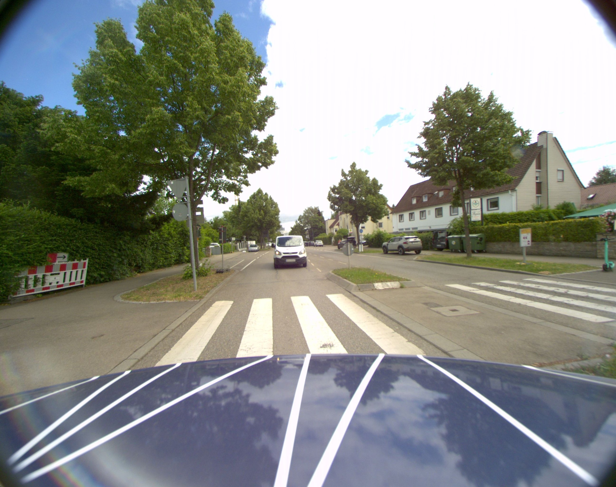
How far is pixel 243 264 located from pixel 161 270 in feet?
17.9

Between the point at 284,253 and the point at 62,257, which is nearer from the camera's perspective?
the point at 62,257

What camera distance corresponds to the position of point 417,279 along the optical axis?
843 cm

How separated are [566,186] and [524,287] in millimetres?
29934

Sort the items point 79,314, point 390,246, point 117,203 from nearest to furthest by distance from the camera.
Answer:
point 79,314, point 117,203, point 390,246

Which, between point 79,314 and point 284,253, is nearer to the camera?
point 79,314

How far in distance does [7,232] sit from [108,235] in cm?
344

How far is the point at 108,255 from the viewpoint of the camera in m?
9.20

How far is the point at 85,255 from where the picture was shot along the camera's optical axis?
814cm

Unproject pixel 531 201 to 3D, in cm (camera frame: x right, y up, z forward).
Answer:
(2448, 490, 2380)

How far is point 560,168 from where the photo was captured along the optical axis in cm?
2424

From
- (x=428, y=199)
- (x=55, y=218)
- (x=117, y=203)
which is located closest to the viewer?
(x=55, y=218)

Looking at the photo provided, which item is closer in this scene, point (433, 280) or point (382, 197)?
point (433, 280)

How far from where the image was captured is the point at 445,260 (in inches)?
513

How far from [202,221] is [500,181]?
1556 centimetres

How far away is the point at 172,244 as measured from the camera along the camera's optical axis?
589 inches

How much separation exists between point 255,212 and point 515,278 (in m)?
43.1

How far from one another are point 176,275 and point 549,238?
21084 mm

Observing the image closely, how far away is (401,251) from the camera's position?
60.9ft

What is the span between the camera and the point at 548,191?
23.7m

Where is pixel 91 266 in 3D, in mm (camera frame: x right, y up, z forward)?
(-8360, -777, 8308)

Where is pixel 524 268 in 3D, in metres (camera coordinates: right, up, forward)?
(9.42, -1.00, 9.46)

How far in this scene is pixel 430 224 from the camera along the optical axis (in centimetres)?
3432
